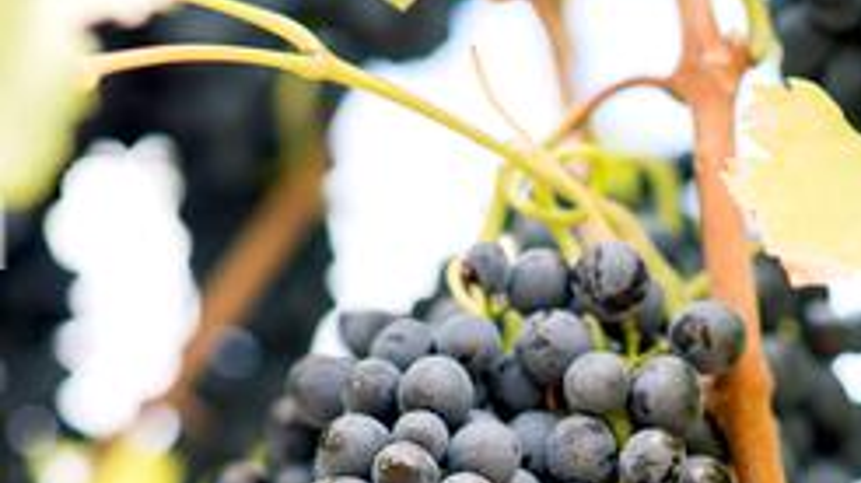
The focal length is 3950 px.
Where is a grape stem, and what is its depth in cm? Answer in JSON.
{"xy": [372, 85], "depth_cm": 62.6}
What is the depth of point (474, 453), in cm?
60.6
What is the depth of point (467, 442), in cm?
60.7
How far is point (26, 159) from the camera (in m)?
0.559
